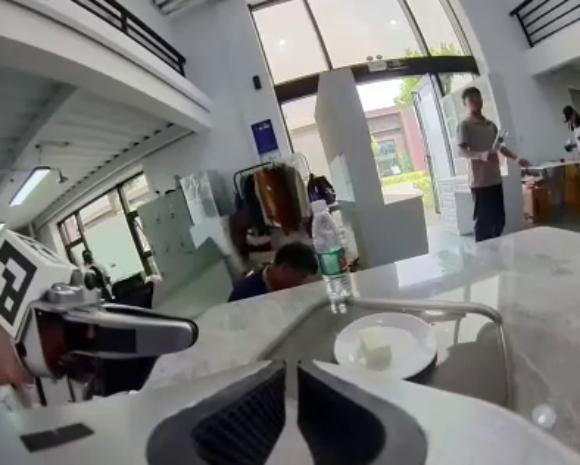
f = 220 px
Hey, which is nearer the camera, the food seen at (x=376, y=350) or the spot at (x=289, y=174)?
The food seen at (x=376, y=350) is the nearer one.
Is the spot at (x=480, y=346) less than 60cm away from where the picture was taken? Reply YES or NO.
YES.
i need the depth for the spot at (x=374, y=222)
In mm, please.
That's 1777mm.
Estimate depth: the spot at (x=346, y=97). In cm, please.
It's about 163.5cm away.
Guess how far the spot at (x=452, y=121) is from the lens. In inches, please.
It's 100.7in away.
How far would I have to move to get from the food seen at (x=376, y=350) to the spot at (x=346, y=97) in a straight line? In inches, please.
Best guess: 74.2in.
